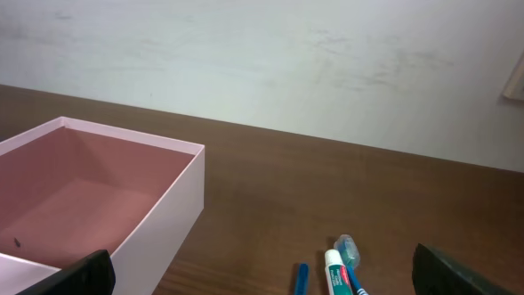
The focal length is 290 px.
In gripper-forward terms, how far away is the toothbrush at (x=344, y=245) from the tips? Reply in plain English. Counting only the direction the gripper points, the toothbrush at (x=344, y=245) is ahead of the jaw tips by 178mm.
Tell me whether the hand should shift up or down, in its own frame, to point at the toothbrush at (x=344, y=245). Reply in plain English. To aim directly at the toothbrush at (x=344, y=245), the end effector must shift, in its own frame, down.
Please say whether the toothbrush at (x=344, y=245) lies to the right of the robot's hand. Yes.
